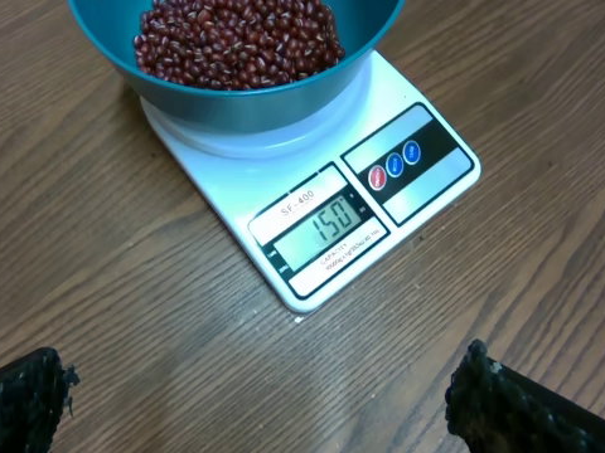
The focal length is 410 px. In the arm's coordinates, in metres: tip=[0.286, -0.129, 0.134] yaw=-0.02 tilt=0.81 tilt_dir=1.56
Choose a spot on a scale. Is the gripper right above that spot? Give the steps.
Scale: pixel (415, 189)
Going straight down, the gripper lands at: (268, 376)
Gap right in the picture ≈ 0.089 m
Gap up in the picture ≈ 0.107 m
Picture right, in the arm's axes = (cos(yaw), sin(yaw)) = (cos(-0.02), sin(-0.02)) = (1.000, -0.020)
Picture up, in the arm's axes = (-sin(yaw), cos(yaw)) = (0.020, 1.000)
Move = gap right × picture right + gap up × picture up = 0.089 × (1.000, -0.020) + 0.107 × (0.020, 1.000) = (0.091, 0.105) m
New position = tip + move = (0.286, -0.129) + (0.091, 0.105) = (0.377, -0.024) m
Distance to move = √(0.091² + 0.105²) = 0.139 m
Lined up (within 0.02 m)? 0.139 ≥ 0.02, so no
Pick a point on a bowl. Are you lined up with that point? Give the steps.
Bowl: pixel (238, 113)
Going straight down, the gripper lands at: (268, 376)
Gap right in the picture ≈ -0.013 m
Gap up in the picture ≈ 0.114 m
Picture right, in the arm's axes = (cos(yaw), sin(yaw)) = (cos(-0.02), sin(-0.02)) = (1.000, -0.020)
Picture up, in the arm's axes = (-sin(yaw), cos(yaw)) = (0.020, 1.000)
Move = gap right × picture right + gap up × picture up = -0.013 × (1.000, -0.020) + 0.114 × (0.020, 1.000) = (-0.011, 0.114) m
New position = tip + move = (0.286, -0.129) + (-0.011, 0.114) = (0.275, -0.015) m
Distance to move = √((-0.011)² + 0.114²) = 0.115 m
Lined up (within 0.02 m)? 0.115 ≥ 0.02, so no
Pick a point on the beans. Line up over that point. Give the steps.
Beans: pixel (238, 37)
Going straight down, the gripper lands at: (268, 376)
Gap right in the picture ≈ -0.017 m
Gap up in the picture ≈ 0.181 m
Picture right, in the arm's axes = (cos(yaw), sin(yaw)) = (cos(-0.02), sin(-0.02)) = (1.000, -0.020)
Picture up, in the arm's axes = (-sin(yaw), cos(yaw)) = (0.020, 1.000)
Move = gap right × picture right + gap up × picture up = -0.017 × (1.000, -0.020) + 0.181 × (0.020, 1.000) = (-0.013, 0.181) m
New position = tip + move = (0.286, -0.129) + (-0.013, 0.181) = (0.273, 0.052) m
Distance to move = √((-0.013)² + 0.181²) = 0.181 m
Lined up to begin with (within 0.02 m)? 0.181 ≥ 0.02, so no
